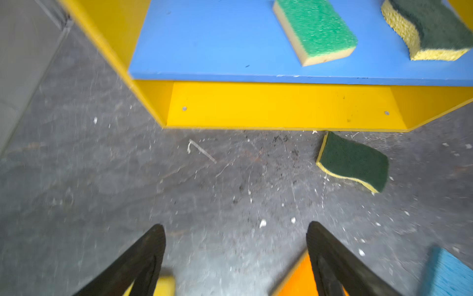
Question: Would a person carrying the blue board near (204, 40) over to the green sponge near (347, 159) have to move it toward the right or the left side of the photo?
Answer: Right

Question: quick one: in the image, would the green sponge near (347, 159) go down or up to get to the wavy sponge near (416, 22)?
Answer: Up

Question: The wavy sponge near (416, 22) left of the jaws? Write 1 for yes and 0 for no.
Answer: 0

